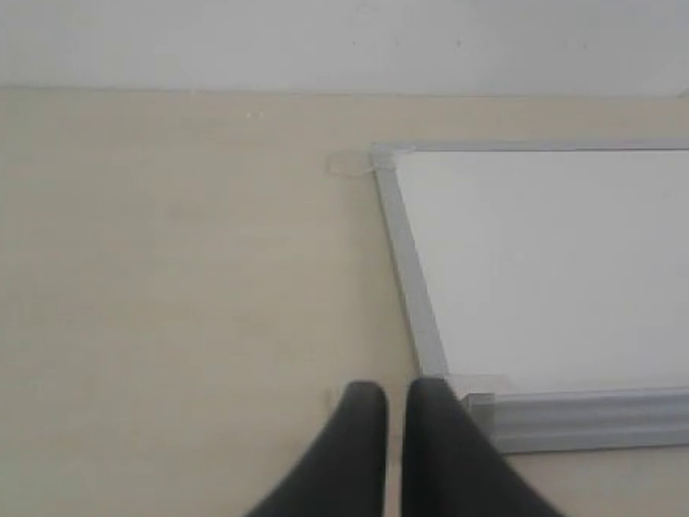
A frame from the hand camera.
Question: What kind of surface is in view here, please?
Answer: It is a plain, pale beige surface with a few faint marks.

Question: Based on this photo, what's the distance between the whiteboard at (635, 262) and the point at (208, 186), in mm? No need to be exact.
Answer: The direct distance between the whiteboard at (635, 262) and the point at (208, 186) works out to 292mm.

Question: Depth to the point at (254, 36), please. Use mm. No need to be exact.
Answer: As far as I can tell, the point at (254, 36) is 644mm from the camera.

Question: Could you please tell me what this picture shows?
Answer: It shows a whiteboard with a grey frame on a pale beige surface, with the dark fingers of a gripper at the bottom edge.

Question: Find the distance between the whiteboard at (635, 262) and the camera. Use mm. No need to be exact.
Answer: Looking through the camera, the whiteboard at (635, 262) is about 467mm away.

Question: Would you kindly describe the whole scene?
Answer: A blank white board with a grey frame and a ridged grey strip along its lower edge takes up the right side, running out of view. The left side is mostly bare, pale beige surface, with a whitish band across the top. Two dark, blurry gripper fingers reach in from the bottom, and nothing is clearly held between them.

